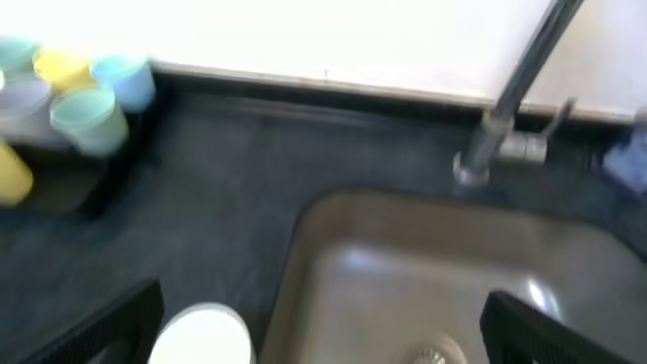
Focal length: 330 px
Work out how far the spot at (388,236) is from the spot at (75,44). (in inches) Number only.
22.9
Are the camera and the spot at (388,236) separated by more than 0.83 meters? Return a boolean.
False
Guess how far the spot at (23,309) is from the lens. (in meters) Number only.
0.359
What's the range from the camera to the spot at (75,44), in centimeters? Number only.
53.7
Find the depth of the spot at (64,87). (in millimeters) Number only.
474
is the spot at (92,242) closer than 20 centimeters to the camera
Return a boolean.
False
